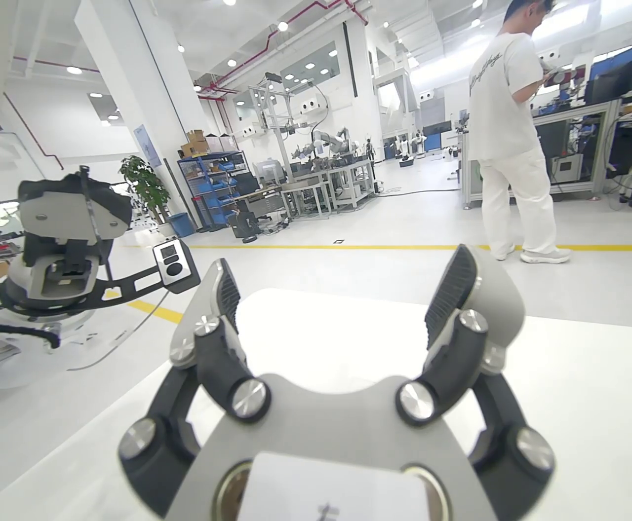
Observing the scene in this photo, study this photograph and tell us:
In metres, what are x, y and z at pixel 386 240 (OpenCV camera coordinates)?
(0.602, -0.042, 2.564)

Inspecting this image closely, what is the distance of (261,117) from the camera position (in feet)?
13.181

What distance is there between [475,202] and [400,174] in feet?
10.021

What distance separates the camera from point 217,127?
6.215 metres

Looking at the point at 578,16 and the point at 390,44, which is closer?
the point at 578,16

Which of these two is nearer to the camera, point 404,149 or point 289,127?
point 289,127

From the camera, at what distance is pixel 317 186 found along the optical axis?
4.008m

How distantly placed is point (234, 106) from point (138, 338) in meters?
6.446

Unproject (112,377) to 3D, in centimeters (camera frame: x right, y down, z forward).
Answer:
(-152.4, 91.5, 150.5)

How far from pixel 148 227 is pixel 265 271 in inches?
175.52

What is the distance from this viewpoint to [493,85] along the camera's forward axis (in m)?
1.299

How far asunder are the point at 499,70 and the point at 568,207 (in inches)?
73.61

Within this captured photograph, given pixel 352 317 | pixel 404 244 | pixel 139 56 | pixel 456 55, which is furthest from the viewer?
pixel 456 55

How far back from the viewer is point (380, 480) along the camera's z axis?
4.4cm

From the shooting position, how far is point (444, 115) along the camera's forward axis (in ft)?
18.906

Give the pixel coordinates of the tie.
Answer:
[91,211]

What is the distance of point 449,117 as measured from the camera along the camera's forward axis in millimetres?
5589

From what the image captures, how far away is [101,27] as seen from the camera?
3.390 meters
